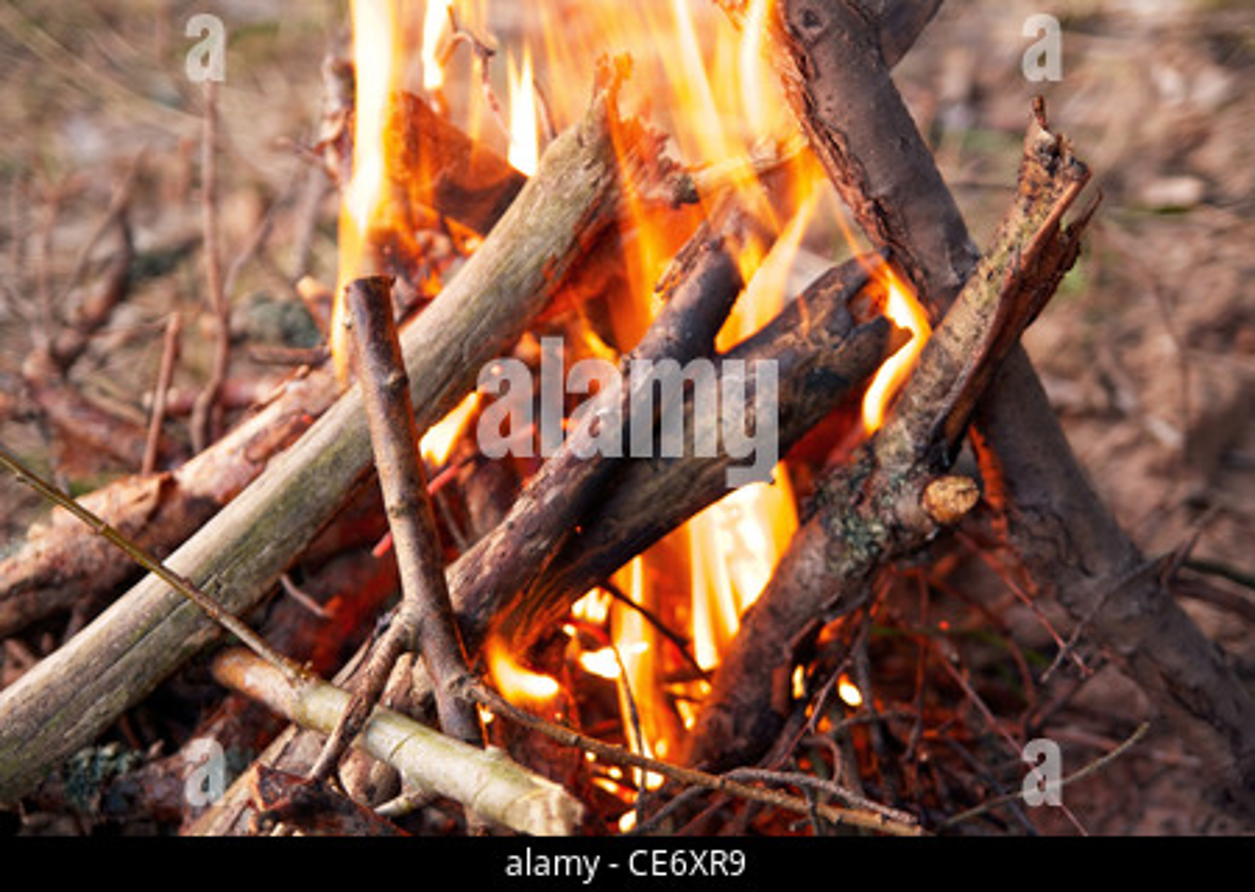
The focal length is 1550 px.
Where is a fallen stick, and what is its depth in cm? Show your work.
Pixel: (645, 494)
Edge pixels: (199, 834), (868, 316)
Size in the image = sqrt((868 - 199)^2 + (834 - 316)^2) = 846 px
Actual size: about 39.9 cm
Distance from the camera = focal length * actual size / size in the image = 1550 * 39.9 / 846 = 73.1 cm
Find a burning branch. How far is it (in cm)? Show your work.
Pixel: (893, 461)
Edge pixels: (709, 762), (1083, 165)
Size in the image = sqrt((1083 - 709)^2 + (762 - 165)^2) = 704 px
Actual size: about 32.5 cm
Distance from the camera = focal length * actual size / size in the image = 1550 * 32.5 / 704 = 71.6 cm
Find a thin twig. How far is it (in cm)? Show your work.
Pixel: (405, 528)
Edge pixels: (377, 277), (450, 734)
Size in the image = sqrt((450 - 377)^2 + (734 - 277)^2) = 463 px
Actual size: about 19.7 cm
Distance from the camera = focal length * actual size / size in the image = 1550 * 19.7 / 463 = 66.0 cm
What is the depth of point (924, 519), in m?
0.708
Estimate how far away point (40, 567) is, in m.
0.807
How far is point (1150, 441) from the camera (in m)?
1.069
